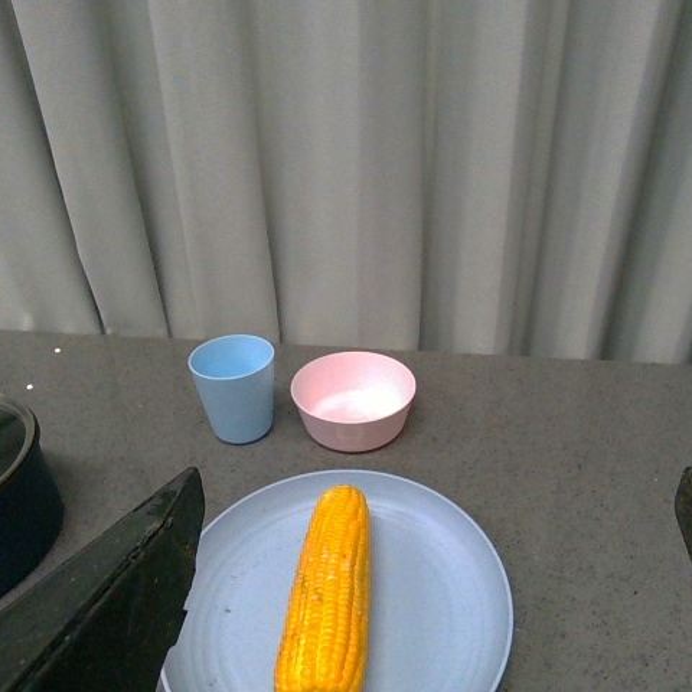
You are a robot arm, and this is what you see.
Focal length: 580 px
Estimate the sideways and vertical offset of the corn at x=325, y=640 from the gripper's line of sight. Measure in cm. Format: JSON Use signs: + is right and up.

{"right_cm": -4.0, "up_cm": -23.1}

Teleop check — nudging the hand 17 cm forward, would it still be short of the corn? Format: JSON

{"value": false}

